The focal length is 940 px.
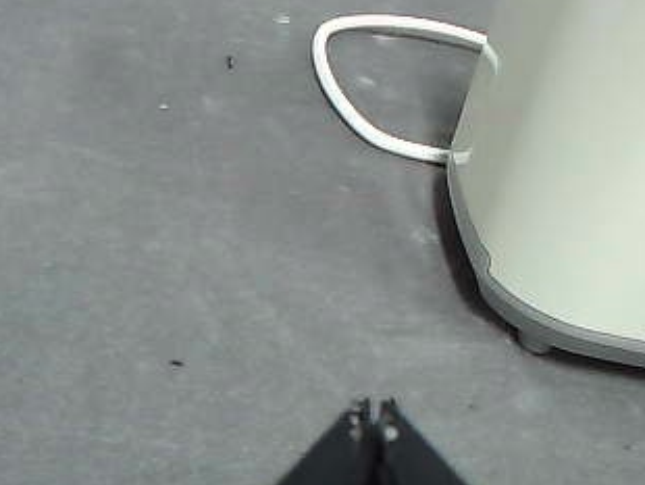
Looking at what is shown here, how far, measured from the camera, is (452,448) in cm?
30.9

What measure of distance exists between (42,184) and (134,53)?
0.14 m

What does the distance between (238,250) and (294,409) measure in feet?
0.28

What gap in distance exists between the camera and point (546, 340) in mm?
350

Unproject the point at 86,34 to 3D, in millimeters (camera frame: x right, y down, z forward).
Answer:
(-125, -111, 510)

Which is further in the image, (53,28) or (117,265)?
(53,28)

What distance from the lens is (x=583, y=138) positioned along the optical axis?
1.011 ft

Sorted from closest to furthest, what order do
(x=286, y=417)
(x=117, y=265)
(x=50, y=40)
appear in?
(x=286, y=417), (x=117, y=265), (x=50, y=40)

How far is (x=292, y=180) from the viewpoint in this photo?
0.43 metres

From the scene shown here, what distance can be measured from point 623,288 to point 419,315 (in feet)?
0.26

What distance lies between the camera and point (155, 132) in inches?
17.31

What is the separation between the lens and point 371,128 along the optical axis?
48.1 centimetres

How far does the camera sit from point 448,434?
1.029 feet

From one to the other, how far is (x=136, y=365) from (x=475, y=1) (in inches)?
18.74

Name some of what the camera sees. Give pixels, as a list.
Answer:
- white cord (348,111)

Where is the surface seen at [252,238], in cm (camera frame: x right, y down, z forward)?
(-2.8, -0.2, 38.5)

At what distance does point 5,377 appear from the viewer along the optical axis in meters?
0.30

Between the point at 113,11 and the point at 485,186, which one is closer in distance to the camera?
the point at 485,186
